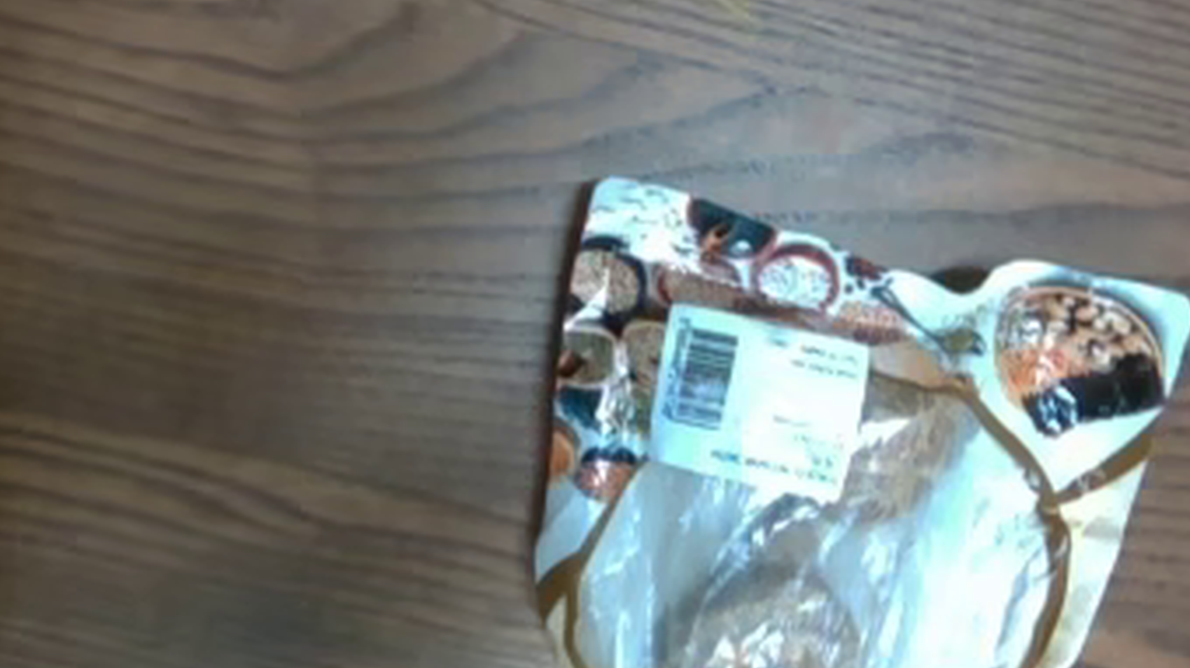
Tell me if the white barcode label at x=761, y=382 would slide into a 0.093 m opening without touching the sides. (Y/N) Y
Please estimate how far the white barcode label at x=761, y=382 lies from the packet at x=848, y=449. Estimated: 0.027 m.
What's the depth of the white barcode label at x=761, y=382 in this frame? About 0.274 m.
depth of the packet Estimated at 0.277 m.
